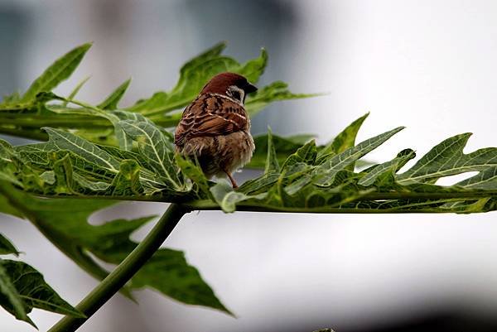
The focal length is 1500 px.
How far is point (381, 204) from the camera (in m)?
0.926
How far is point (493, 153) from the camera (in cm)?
92.1
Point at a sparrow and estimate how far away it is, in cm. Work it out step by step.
Location: (218, 127)
Edge pixels: (209, 178), (227, 72)
Size in the image = √((227 - 209)² + (178 - 72)²) = 108 px
True size ≈ 8.7 cm
Distance = focal length × true size / size in the image = 1500 × 8.7 / 108 = 120.8 cm
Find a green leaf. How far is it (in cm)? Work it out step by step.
Location: (176, 280)
Edge pixels: (145, 264), (232, 313)
Size in the image = √((232 - 145)² + (313 - 264)²) = 100 px
True size ≈ 8.0 cm
Distance = focal length × true size / size in the image = 1500 × 8.0 / 100 = 120.0 cm
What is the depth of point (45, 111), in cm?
111.9
